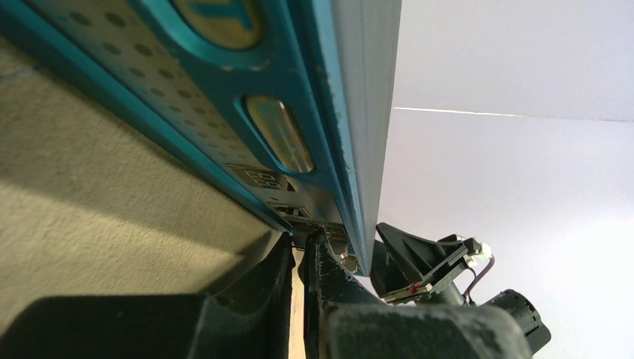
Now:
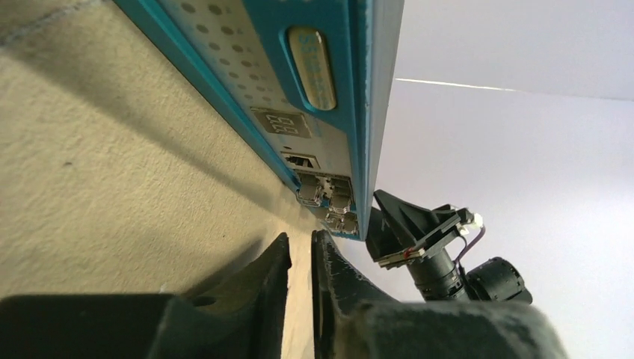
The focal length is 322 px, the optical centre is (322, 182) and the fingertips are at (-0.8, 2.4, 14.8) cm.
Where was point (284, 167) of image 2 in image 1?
[274, 215]
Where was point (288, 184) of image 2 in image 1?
[282, 229]
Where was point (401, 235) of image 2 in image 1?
[407, 270]
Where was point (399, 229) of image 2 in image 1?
[404, 263]
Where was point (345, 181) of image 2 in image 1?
[339, 228]
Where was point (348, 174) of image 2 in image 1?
[341, 223]
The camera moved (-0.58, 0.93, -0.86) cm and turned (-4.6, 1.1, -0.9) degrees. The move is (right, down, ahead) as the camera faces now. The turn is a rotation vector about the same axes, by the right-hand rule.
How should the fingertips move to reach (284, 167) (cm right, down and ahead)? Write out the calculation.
Same point in image 1: (274, 215)
Lens distortion: small
Corrected for the turn = (274, 215) rotated by (4.6, -1.1, 0.9) degrees = (268, 188)
Shift in y = 188 - 167 = 21 px
Pixels from centre = 188 - 182 = 6 px
Depth = (focal length × move down - pixels from centre × move ahead) / shift = (322 × 0.93 - 6 × (-0.86)) / 21 = (299.46 - (-5.16)) / 21 = 304.62 / 21 = 14.5 cm
Right of the camera = (x - centre x) × depth / focal length = (284 - 322) × 14.5 / 322 = -1.7 cm
Down from the camera = (y - centre y) × depth / focal length = (167 - 182) × 14.5 / 322 = -0.7 cm
Offset = (right, down, depth) - fingertips = (-1.7, -0.7, 14.5) - (-0.8, 2.4, 14.8) = (-0.9, -3.1, -0.3) cm
Between the fingers? no
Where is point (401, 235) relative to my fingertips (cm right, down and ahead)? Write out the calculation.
Same point in image 1: (407, 270)
Lens distortion: small, but the point shifts too little to triangulate reliably
Depth by eye ≈ 38.8 cm
Right of the camera = (x - centre x) × depth / focal length = (401 - 322) × 38.8 / 322 = 9.5 cm
Down from the camera = (y - centre y) × depth / focal length = (235 - 182) × 38.8 / 322 = 6.4 cm
Offset = (right, down, depth) - fingertips = (9.5, 6.4, 38.8) - (-0.8, 2.4, 14.8) = (10.3, 4.0, 24.0) cm
Between the fingers? no
